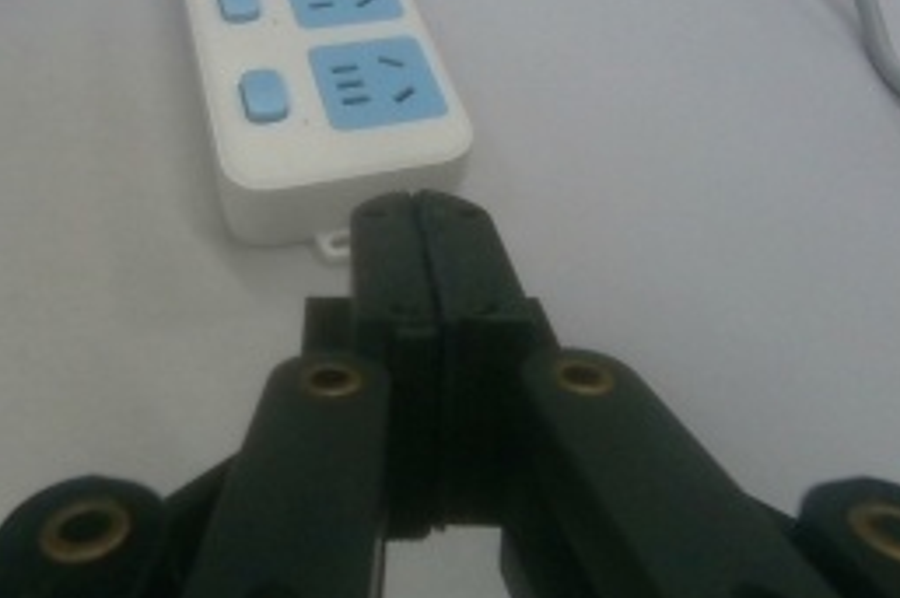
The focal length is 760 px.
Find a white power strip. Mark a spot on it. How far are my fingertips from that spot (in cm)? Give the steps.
Where the fingertips would meet: pixel (405, 246), depth ≈ 11.2 cm
White power strip: pixel (337, 124), depth ≈ 21.0 cm
Ahead = object depth - fingertip depth = 21.0 - 11.2 = 9.8 cm
Right of the fingertips ≈ -1.1 cm
Down from the fingertips ≈ -2.8 cm
Distance = √(ahead² + right² + down²) = √(9.8² + (-1.1)² + (-2.8)²) = 10.3 cm
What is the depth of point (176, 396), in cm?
19.2
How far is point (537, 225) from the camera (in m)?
0.232
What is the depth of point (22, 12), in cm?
27.0
